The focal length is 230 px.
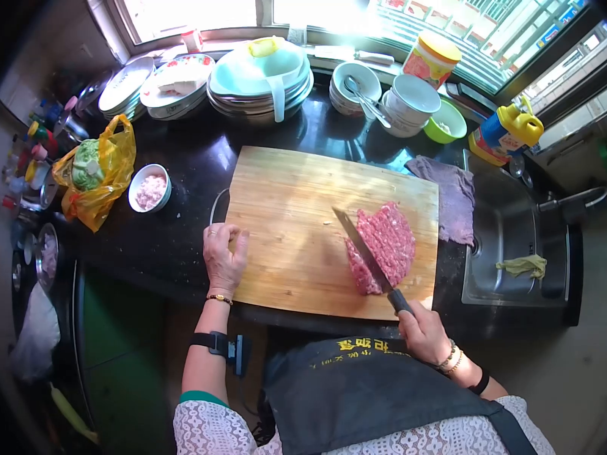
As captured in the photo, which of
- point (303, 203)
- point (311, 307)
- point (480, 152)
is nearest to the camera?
point (311, 307)

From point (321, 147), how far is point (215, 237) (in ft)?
1.583

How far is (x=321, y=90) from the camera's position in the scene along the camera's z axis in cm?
51.9

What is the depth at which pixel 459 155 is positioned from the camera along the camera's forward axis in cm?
51.3

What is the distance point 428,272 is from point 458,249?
0.119 metres

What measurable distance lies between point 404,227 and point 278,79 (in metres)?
0.369

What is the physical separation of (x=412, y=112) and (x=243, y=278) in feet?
1.520

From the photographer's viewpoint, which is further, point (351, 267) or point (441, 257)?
point (441, 257)

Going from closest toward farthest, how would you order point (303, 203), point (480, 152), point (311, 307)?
point (311, 307), point (303, 203), point (480, 152)

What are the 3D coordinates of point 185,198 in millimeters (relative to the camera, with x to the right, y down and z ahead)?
(-254, -65, 452)

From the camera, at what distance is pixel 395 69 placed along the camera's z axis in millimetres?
456

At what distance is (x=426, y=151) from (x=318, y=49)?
1.241 feet

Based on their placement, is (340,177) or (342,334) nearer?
(342,334)

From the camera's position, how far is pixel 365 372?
21.7cm

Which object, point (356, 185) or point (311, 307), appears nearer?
point (311, 307)

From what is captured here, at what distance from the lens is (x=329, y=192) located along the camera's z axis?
17.60 inches

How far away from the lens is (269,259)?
1.363 feet

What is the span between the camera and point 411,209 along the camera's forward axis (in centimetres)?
45.0

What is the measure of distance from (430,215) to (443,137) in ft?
0.690

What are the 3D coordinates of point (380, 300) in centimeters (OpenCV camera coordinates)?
(14.6, 13.9, 41.1)

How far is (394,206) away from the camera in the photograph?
17.43 inches

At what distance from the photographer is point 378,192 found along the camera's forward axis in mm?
453

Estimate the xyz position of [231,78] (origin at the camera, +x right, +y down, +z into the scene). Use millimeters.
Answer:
(-152, -302, 386)
